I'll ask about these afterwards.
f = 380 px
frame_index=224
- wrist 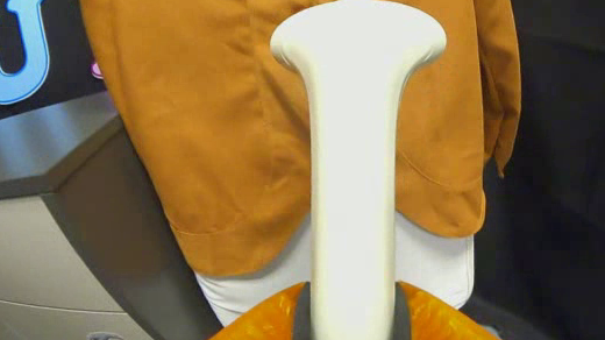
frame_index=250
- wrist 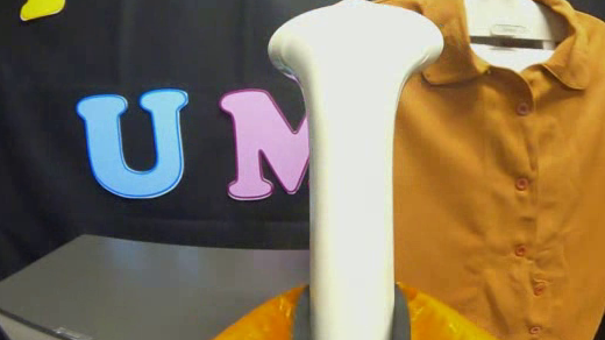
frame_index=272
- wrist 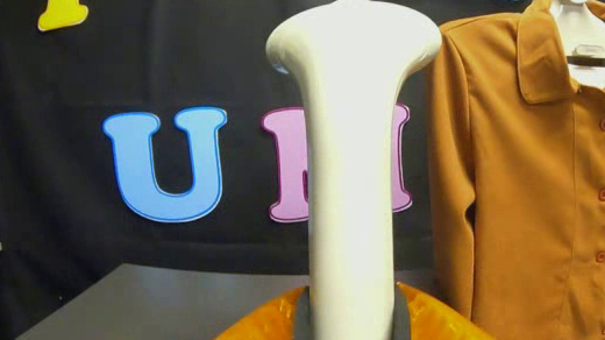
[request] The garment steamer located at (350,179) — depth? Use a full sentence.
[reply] The depth of the garment steamer located at (350,179) is 5.2 in.
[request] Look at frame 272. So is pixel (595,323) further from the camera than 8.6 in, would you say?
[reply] Yes
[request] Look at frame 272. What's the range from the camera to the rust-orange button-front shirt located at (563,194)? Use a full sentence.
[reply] The camera is separated from the rust-orange button-front shirt located at (563,194) by 14.8 in.
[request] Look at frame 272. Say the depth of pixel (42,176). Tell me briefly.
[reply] Pixel (42,176) lies at roughly 36.3 in from the camera.
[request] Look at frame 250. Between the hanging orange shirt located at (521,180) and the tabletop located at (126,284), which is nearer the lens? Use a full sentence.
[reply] Of the tabletop located at (126,284) and the hanging orange shirt located at (521,180), the camera is closer to the hanging orange shirt.
